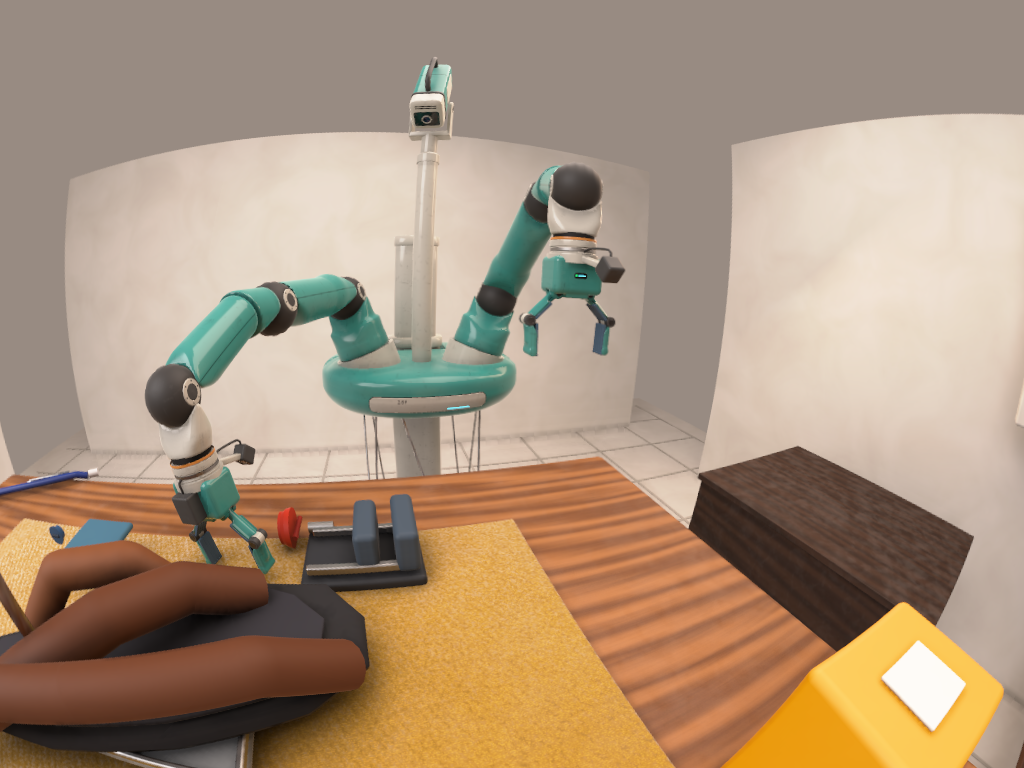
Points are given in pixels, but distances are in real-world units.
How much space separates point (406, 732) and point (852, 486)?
1566mm

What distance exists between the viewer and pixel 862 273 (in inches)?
47.04

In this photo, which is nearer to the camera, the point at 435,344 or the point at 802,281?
the point at 435,344

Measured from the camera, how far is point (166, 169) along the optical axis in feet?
5.211

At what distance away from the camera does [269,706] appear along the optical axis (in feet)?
0.661

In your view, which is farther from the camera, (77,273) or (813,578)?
(77,273)

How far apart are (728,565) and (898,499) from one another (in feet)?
3.893

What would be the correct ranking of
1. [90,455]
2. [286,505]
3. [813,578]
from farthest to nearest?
1. [90,455]
2. [813,578]
3. [286,505]

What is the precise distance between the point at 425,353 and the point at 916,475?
188.6cm

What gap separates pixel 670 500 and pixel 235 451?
2113mm

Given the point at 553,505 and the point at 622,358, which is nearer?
the point at 553,505

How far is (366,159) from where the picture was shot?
2.044m

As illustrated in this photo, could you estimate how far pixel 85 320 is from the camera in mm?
1591

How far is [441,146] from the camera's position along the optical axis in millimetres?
2162

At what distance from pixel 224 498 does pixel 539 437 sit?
2594 millimetres

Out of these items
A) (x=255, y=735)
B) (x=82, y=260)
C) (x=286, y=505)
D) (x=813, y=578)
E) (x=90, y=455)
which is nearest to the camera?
(x=255, y=735)

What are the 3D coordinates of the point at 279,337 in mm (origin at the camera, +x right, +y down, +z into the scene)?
(-1434, -287, 2162)

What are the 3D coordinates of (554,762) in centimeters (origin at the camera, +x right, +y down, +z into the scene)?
(3.5, 31.2, 22.2)

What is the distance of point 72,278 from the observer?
1470mm

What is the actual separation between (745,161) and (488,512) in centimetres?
224.9

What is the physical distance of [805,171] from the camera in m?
1.367

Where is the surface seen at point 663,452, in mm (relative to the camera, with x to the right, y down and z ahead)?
(1078, 487, 2669)

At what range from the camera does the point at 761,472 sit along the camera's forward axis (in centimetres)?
120.9
